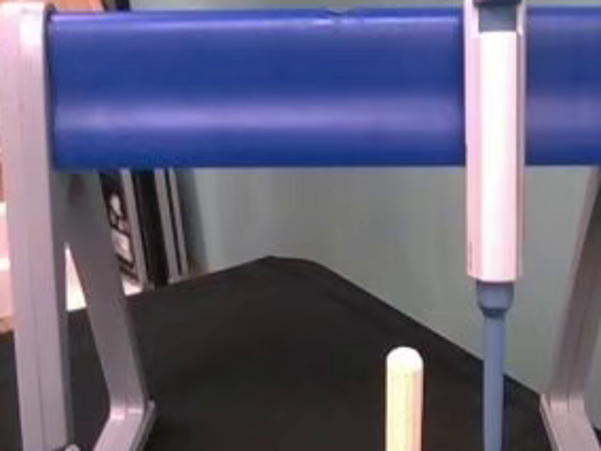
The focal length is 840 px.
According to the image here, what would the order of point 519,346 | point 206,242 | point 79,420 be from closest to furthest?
point 79,420 < point 519,346 < point 206,242

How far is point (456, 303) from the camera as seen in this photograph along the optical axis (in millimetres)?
1051

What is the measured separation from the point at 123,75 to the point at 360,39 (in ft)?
0.34

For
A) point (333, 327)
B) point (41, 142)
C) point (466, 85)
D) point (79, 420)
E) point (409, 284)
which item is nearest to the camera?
point (466, 85)

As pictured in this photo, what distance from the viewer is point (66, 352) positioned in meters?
0.39

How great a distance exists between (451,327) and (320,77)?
0.75m

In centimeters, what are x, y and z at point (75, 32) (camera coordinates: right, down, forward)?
(-9.8, -8.4, 37.6)

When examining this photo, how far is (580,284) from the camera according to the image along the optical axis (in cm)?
47.4

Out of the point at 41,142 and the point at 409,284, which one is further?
the point at 409,284

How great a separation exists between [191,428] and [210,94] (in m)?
0.26

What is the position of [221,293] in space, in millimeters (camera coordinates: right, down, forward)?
(-68, 60, 728)

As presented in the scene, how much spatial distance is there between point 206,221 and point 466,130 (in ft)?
4.39

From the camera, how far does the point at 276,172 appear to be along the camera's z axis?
138.4 centimetres

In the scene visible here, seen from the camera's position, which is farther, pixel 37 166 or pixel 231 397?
pixel 231 397

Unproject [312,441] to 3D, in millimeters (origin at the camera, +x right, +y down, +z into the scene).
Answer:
(8, 138, 525)

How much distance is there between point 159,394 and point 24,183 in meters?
0.25

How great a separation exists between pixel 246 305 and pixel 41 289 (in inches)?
13.10

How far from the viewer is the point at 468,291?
3.351ft

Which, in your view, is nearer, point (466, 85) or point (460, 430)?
point (466, 85)

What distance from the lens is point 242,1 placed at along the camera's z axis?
4.356ft

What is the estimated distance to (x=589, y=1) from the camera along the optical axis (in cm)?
77.7

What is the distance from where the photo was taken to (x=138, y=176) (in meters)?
1.58

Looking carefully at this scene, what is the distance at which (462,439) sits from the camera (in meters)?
0.52
